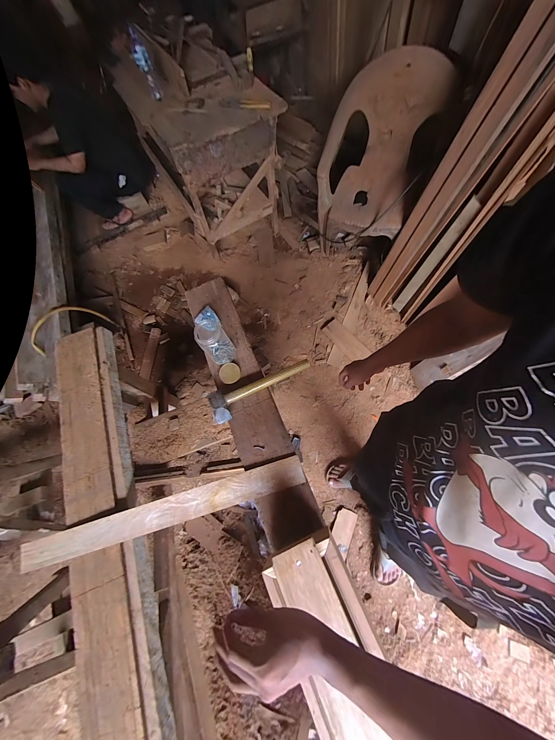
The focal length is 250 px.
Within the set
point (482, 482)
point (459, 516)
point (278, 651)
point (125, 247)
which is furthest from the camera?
point (125, 247)

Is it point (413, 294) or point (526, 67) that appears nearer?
point (526, 67)

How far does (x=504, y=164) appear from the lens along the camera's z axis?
88.9cm

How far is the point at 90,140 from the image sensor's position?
1.507m

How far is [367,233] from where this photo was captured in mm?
1336

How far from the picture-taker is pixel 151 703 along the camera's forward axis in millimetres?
541

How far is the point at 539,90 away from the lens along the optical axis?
0.749 meters

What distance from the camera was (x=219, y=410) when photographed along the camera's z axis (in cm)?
68.6

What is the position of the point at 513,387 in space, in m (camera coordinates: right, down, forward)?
(0.185, 0.014, 0.199)

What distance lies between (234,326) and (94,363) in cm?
46.3

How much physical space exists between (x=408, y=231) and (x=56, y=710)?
259.0 centimetres

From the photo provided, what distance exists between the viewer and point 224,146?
1.150 meters

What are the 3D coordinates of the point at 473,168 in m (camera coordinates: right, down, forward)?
(0.728, -0.748, 0.944)

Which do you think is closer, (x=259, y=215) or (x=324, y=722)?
(x=324, y=722)

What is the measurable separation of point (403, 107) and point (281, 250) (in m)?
0.904

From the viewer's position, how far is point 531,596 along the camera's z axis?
0.228 m

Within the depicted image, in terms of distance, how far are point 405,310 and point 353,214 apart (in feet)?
1.979

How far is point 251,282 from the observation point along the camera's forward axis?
167.2 cm

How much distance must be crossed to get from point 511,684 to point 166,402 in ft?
5.749

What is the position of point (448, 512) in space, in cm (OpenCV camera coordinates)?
(19.0, 15.9, 28.3)

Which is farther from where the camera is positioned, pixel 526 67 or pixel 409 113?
pixel 409 113

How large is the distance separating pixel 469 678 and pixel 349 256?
2051 mm

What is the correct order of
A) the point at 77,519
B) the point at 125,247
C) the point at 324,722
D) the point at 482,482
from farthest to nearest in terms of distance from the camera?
the point at 125,247, the point at 77,519, the point at 324,722, the point at 482,482
